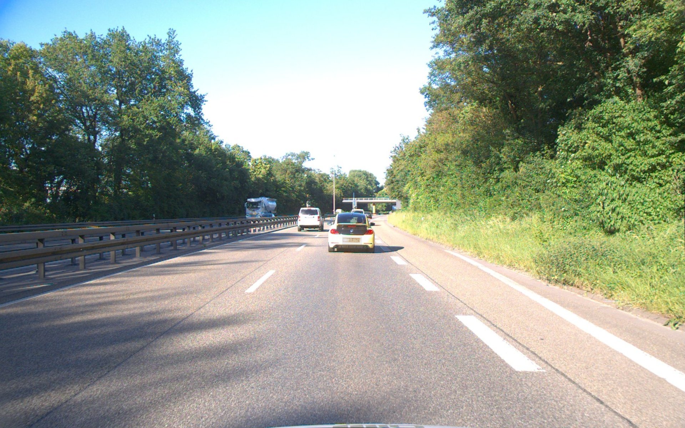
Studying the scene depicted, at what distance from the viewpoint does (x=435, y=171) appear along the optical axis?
163 feet

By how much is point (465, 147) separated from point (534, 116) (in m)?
12.0

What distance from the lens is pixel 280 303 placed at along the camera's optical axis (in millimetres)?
9550

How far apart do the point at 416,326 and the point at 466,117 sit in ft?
102

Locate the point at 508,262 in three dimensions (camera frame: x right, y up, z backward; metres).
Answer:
(4.73, -1.46, -16.94)

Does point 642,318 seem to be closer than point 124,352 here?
No

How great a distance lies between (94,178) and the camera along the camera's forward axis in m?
51.2

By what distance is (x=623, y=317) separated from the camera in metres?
8.70

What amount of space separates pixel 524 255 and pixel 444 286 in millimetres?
4482

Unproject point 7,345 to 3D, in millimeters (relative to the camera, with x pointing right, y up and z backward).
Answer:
(-3784, -1426, -6395)

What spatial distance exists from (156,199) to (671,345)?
66580 millimetres

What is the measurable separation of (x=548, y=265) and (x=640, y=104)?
785 centimetres

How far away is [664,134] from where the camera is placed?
1782cm

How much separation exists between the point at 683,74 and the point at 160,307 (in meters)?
14.3

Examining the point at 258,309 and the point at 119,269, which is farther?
the point at 119,269

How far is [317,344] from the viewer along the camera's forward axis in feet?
21.8

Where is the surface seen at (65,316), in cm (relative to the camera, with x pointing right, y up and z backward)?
(-398, -142, -810)

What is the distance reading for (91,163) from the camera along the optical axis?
48.5 m

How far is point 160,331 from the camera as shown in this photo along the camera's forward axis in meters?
7.22

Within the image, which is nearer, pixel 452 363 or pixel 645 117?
pixel 452 363

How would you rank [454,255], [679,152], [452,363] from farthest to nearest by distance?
[454,255]
[679,152]
[452,363]

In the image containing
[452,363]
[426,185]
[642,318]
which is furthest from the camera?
[426,185]

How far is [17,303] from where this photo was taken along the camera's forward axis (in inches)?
364
